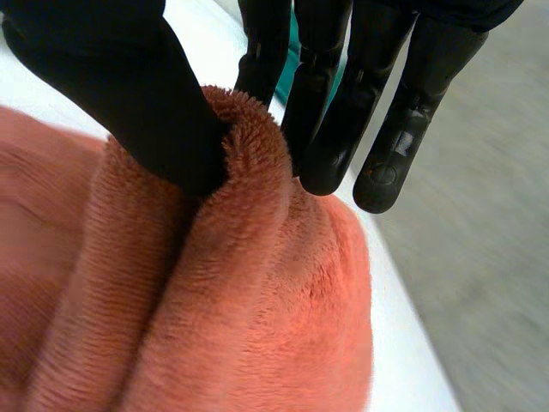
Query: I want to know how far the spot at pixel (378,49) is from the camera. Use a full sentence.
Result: In camera coordinates, the spot at pixel (378,49) has a depth of 11.7 centimeters.
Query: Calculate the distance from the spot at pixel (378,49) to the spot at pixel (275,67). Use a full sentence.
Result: The estimated distance from the spot at pixel (275,67) to the spot at pixel (378,49) is 4.3 centimeters.
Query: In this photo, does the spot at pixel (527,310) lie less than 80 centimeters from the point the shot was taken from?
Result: Yes
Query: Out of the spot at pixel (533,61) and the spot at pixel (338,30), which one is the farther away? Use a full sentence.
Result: Between the spot at pixel (533,61) and the spot at pixel (338,30), the object deeper in the scene is the spot at pixel (533,61).
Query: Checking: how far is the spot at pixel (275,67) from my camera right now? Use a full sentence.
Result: The z-distance from the camera to the spot at pixel (275,67) is 14.1 centimeters.
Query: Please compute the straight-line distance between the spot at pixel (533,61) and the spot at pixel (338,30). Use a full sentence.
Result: The straight-line distance between the spot at pixel (533,61) and the spot at pixel (338,30) is 68.0 centimeters.
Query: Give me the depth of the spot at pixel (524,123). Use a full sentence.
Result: From where the picture was taken, the spot at pixel (524,123) is about 58.5 centimeters away.
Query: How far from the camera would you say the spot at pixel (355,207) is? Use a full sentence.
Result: From the viewpoint of this photo, the spot at pixel (355,207) is 66.2 centimeters away.
